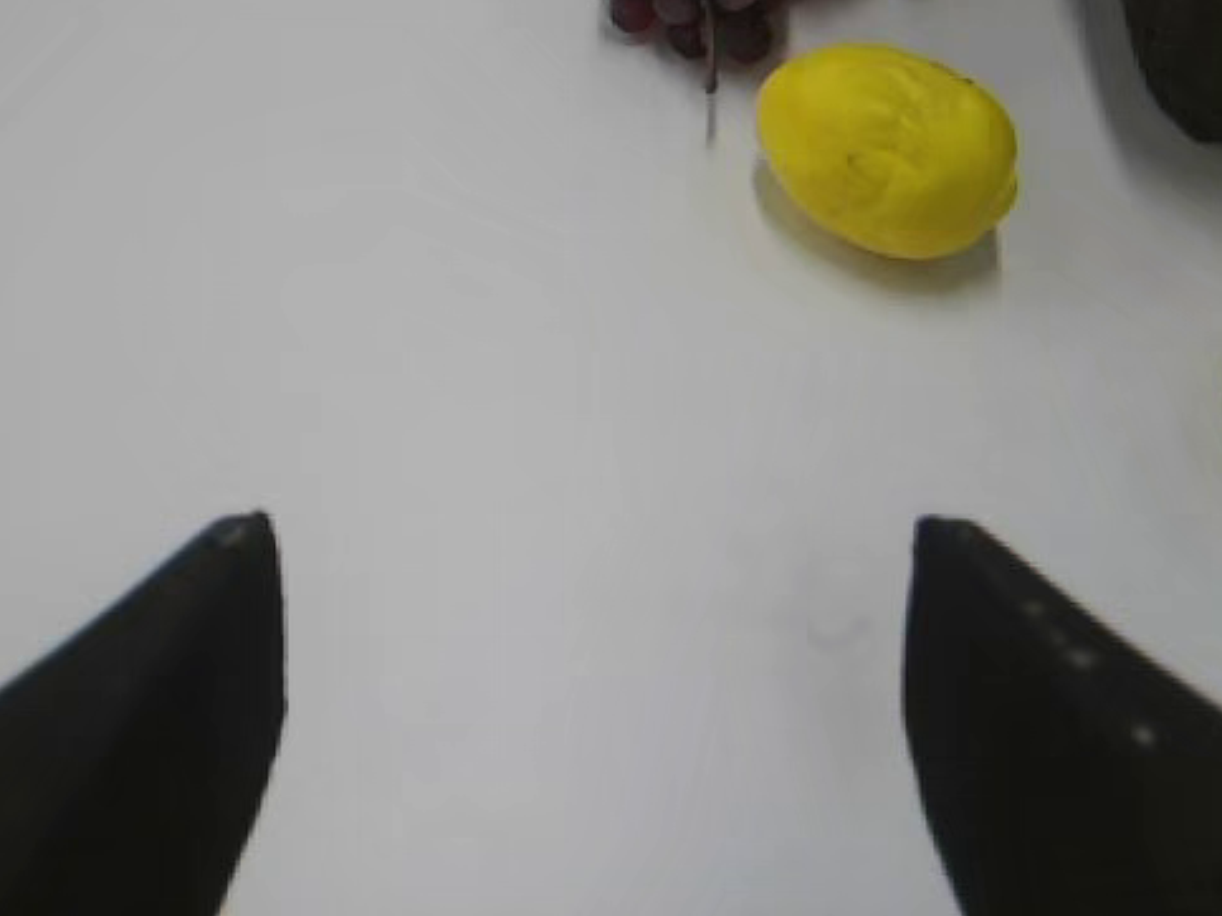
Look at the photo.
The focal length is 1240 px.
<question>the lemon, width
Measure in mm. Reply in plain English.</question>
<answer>About 86 millimeters across.</answer>
